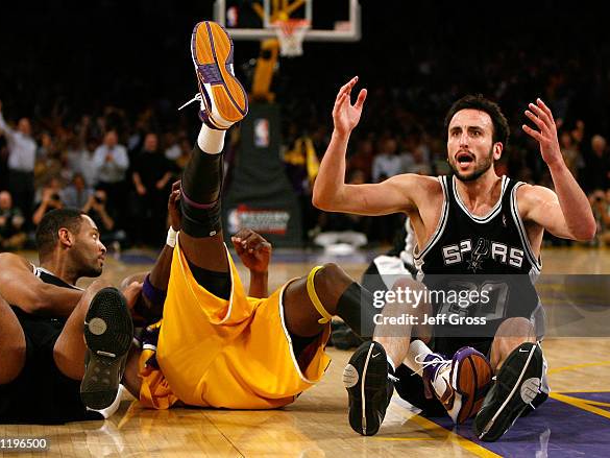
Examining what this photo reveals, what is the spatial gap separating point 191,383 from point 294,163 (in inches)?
433

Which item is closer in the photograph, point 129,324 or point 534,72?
point 129,324

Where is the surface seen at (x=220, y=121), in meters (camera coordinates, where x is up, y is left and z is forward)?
(0.52, 0.41, 4.68)

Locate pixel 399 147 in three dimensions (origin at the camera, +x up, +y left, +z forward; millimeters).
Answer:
(1448, -1690, 17300)

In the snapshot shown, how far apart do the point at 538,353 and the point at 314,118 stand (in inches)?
602

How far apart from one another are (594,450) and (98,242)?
2643mm

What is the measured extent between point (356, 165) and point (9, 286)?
470 inches

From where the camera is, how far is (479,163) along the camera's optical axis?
185 inches

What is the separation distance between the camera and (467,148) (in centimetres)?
469

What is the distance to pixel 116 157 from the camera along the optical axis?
14488 millimetres

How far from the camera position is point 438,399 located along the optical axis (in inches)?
178

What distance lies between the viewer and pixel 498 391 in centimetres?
406

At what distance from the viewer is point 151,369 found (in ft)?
16.2

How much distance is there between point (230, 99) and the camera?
4718 millimetres

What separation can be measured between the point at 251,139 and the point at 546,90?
7.88 metres

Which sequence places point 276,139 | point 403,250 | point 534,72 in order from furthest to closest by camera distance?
point 534,72
point 276,139
point 403,250

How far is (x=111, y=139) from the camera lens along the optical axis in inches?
568

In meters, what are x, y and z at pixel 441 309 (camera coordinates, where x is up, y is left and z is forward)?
(-0.39, -0.66, 4.68)

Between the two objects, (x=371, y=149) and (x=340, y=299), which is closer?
(x=340, y=299)

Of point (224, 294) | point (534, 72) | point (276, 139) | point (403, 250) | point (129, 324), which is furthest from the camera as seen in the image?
point (534, 72)

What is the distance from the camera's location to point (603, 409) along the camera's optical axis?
4.87m

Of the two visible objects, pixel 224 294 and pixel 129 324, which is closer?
pixel 129 324

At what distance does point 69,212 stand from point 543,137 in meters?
2.45
